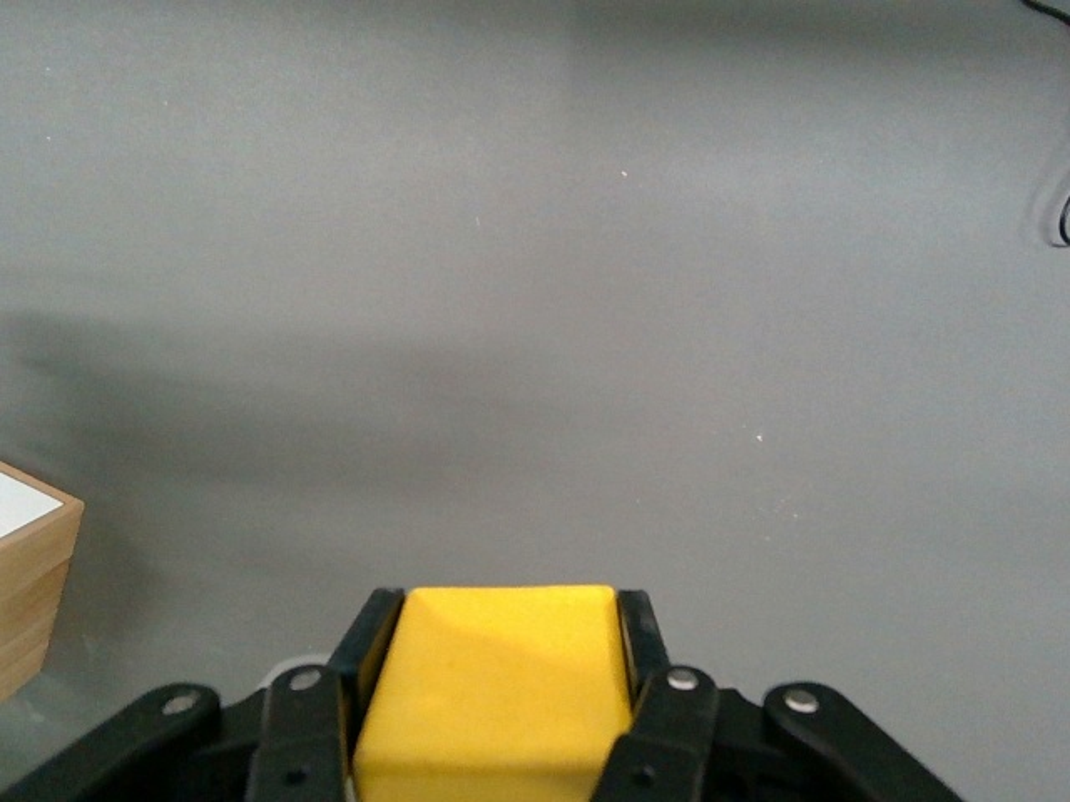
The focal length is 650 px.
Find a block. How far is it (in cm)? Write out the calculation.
Pixel: (499, 702)
Edges: (375, 694), (627, 694)
Span in the image = 627 − 375 = 252 px
True span ≈ 4.7 cm
Depth = focal length × true span ÷ span in the image = 650 × 4.7 ÷ 252 = 12.1 cm
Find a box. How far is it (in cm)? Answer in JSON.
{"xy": [39, 517], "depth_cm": 65.7}
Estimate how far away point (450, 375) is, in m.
0.596
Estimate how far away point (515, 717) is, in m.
0.113
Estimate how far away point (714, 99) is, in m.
0.498
